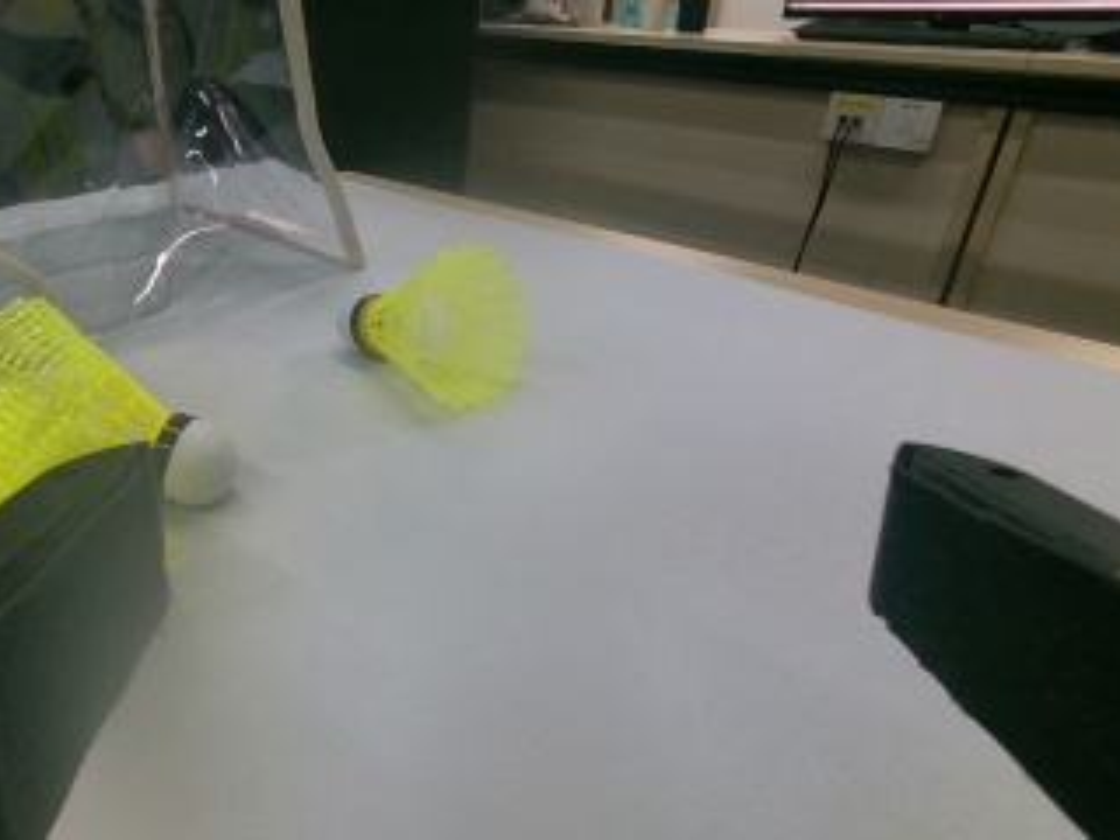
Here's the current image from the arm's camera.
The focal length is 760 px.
Can you estimate how far the bag located at (15, 99) is from the yellow plastic shuttlecock located at (442, 323)? Reply in plain English.
About 7.7 in, straight-line.
Does the yellow plastic shuttlecock located at (442, 323) measure less than 2 in from side to side? Reply YES or NO.
NO.
camera to the yellow plastic shuttlecock located at (442, 323) distance pls
Reply in plain English.
Estimated at 13.0 in.
